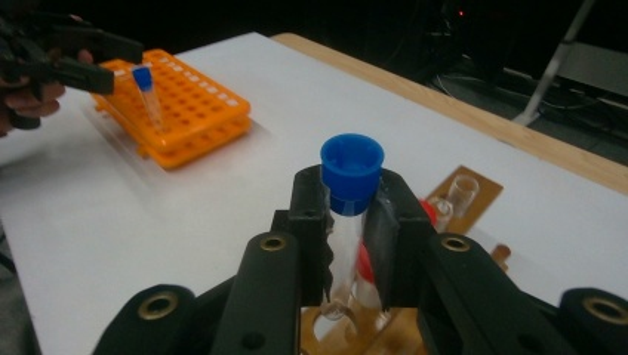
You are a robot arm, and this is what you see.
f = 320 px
Query: Depth reading at point (x=162, y=65)?
Result: approx. 0.474m
Query: Depth reading at the blue-capped tube located at (x=350, y=194)?
Result: approx. 0.075m
Query: Depth reading at point (x=399, y=241)?
Result: approx. 0.075m
Query: Depth reading at point (x=573, y=222)?
Result: approx. 0.322m
Query: Depth reading at point (x=538, y=138)?
Result: approx. 0.461m
Query: Depth reading at point (x=193, y=34)?
Result: approx. 1.171m
Query: what depth is point (x=610, y=22) at
Result: approx. 1.398m
